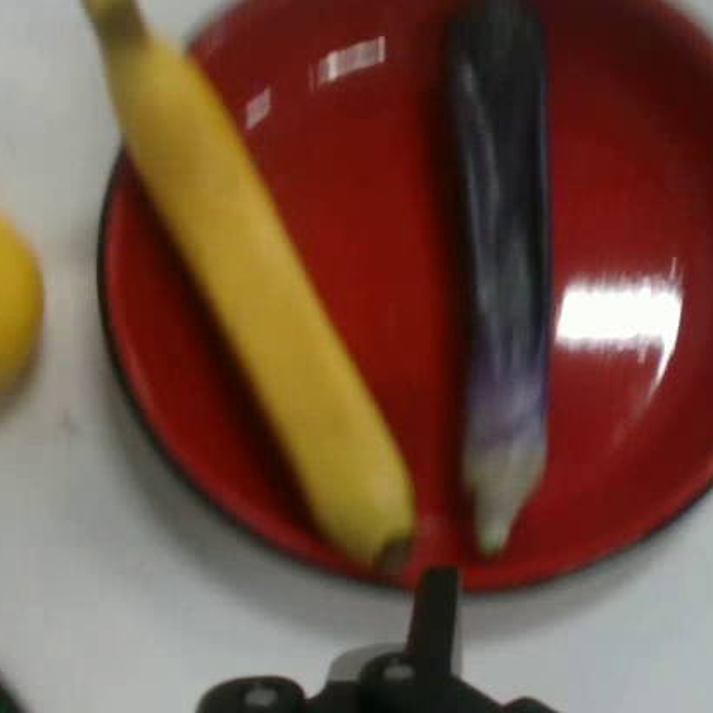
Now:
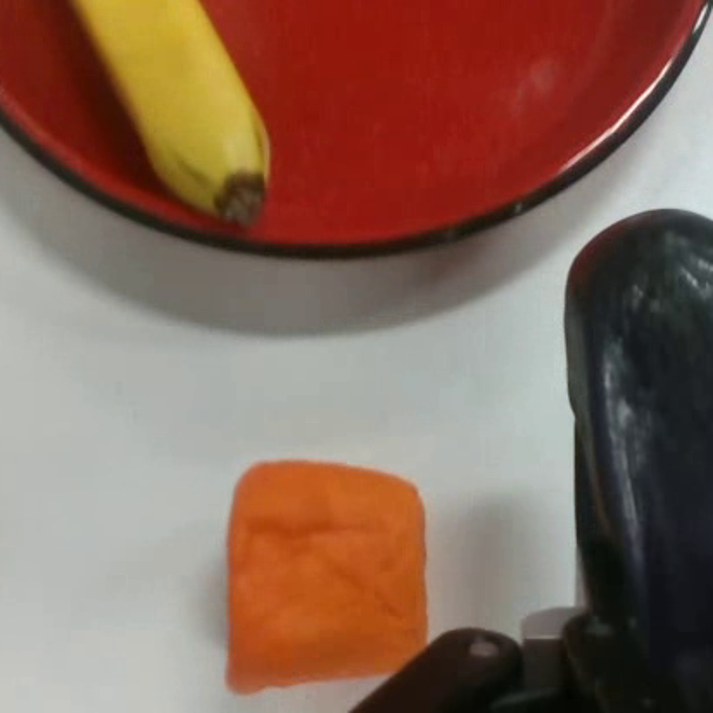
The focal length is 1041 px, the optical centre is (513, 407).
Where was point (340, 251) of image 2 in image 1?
[476, 590]
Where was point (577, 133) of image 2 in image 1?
[675, 470]
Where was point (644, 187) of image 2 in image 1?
out of view
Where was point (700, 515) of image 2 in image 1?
out of view
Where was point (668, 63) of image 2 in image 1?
out of view
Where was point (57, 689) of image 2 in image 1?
out of view
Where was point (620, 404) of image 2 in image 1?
out of view
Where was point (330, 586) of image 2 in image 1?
out of view
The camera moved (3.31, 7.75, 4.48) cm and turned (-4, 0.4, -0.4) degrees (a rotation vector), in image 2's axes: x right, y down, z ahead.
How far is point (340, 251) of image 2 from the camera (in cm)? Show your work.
In image 1: (476, 590)
Lens distortion: small
With the camera's turn undone = (476, 590) rotated by (4, -0.4, 0.4) degrees = (468, 516)
Shift in y = 516 - 251 = 265 px
Pixels from centre = 516 - 407 = 109 px
Depth = (focal length * move down - pixels from centre * move ahead) / shift = (1041 * 7.75 - 109 * 4.48) / 265 = (8067.75 - 488.32) / 265 = 7579.43 / 265 = 28.6 cm
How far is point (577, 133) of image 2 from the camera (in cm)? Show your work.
In image 1: (675, 470)
Lens distortion: small
With the camera's turn undone = (675, 470) rotated by (4, -0.4, 0.4) degrees = (667, 398)
Shift in y = 398 - 133 = 265 px
Pixels from centre = 398 - 407 = -9 px
Depth = (focal length * move down - pixels from centre * move ahead) / shift = (1041 * 7.75 - (-9) * 4.48) / 265 = (8067.75 - (-40.32)) / 265 = 8108.07 / 265 = 30.6 cm
